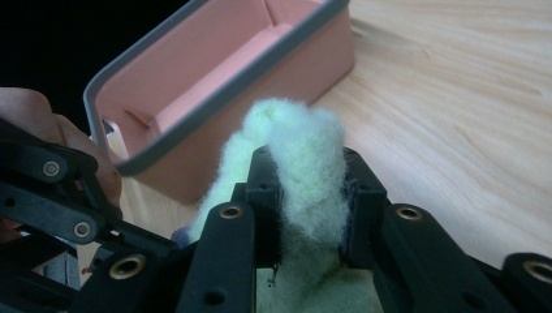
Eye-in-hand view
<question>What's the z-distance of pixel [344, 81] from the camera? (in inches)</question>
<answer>I'd say 11.7 inches.</answer>
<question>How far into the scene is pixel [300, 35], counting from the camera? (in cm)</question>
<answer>Estimated at 22.9 centimetres.</answer>
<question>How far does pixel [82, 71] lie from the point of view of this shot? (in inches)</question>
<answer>It's 18.5 inches away.</answer>
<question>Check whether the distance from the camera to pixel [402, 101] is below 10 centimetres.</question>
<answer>No.</answer>
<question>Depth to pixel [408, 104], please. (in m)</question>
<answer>Depth: 0.252 metres.</answer>
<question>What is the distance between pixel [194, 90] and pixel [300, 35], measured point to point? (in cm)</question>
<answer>Looks like 20.8 centimetres.</answer>
